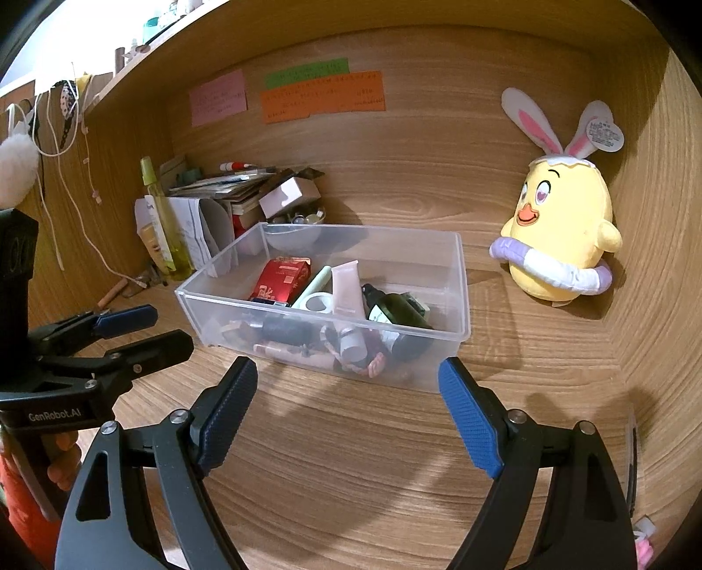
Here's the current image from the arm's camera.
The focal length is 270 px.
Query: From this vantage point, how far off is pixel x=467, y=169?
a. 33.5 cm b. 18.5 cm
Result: a
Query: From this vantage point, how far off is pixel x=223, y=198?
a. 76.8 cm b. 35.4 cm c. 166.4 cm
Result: b
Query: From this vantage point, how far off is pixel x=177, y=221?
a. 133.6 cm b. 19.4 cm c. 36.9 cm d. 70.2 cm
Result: c
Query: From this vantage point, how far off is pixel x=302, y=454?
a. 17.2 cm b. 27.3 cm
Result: a
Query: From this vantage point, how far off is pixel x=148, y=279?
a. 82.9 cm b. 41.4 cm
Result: b
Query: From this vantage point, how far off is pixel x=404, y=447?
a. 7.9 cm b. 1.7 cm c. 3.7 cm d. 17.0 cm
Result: d
